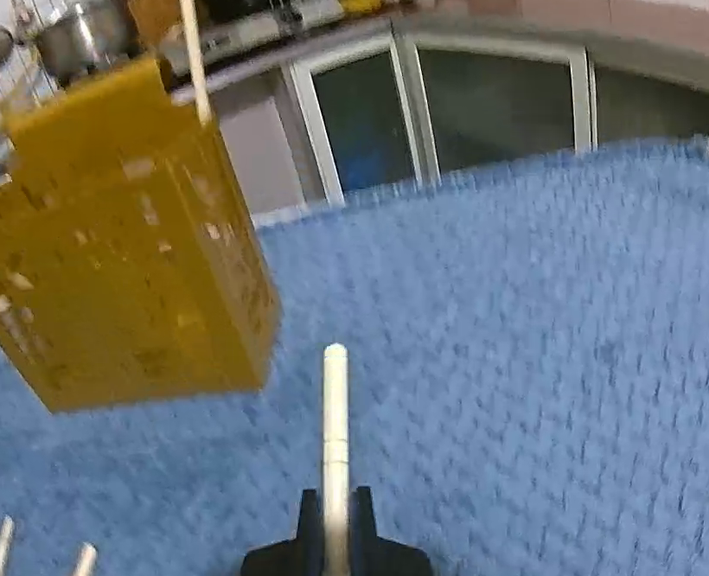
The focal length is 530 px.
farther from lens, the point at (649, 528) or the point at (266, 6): The point at (266, 6).
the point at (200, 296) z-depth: 9.4 inches.
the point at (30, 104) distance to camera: 50.1 inches.
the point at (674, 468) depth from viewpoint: 7.3 inches.
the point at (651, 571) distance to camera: 6.1 inches.
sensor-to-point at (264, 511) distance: 8.3 inches.
